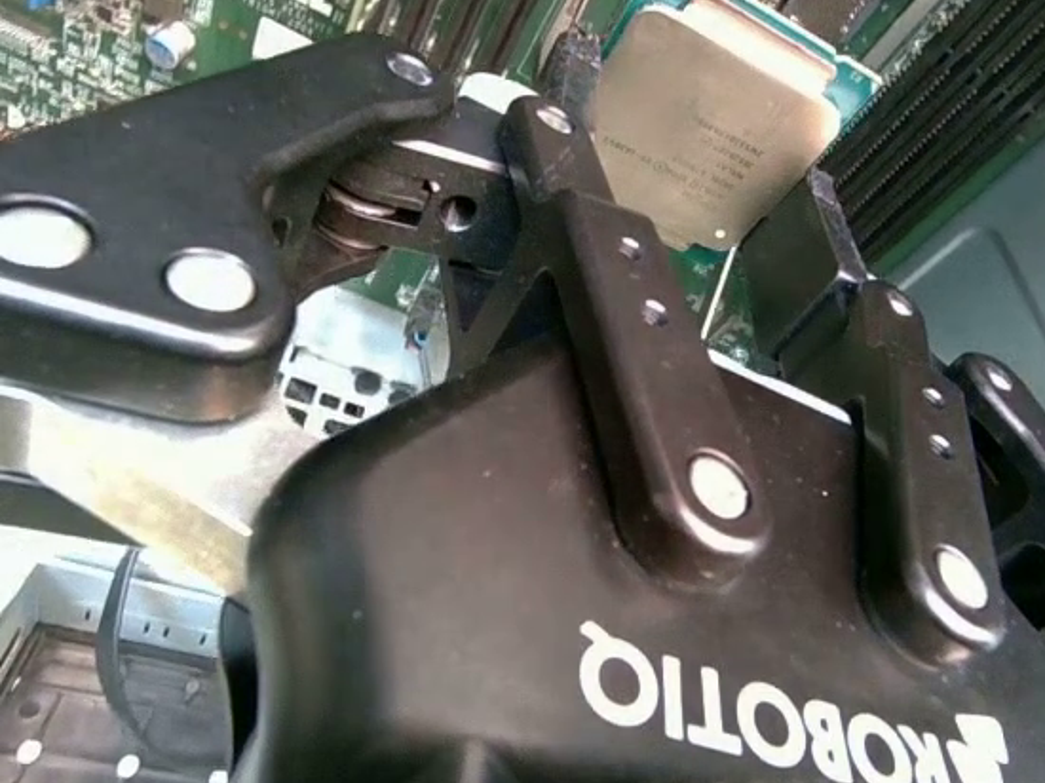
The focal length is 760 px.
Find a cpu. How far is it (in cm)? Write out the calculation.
Position in the image: (732, 113)
Opposite edges: (606, 57), (799, 175)
Apparent size = sqrt((799 - 606)**2 + (175 - 57)**2) = 226 px
Real size ~ 4.0 cm
Depth = focal length * real size / apparent size = 760 * 4.0 / 226 = 13.5 cm
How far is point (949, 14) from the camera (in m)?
0.180
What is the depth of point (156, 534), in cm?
6.0
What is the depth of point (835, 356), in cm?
10.8
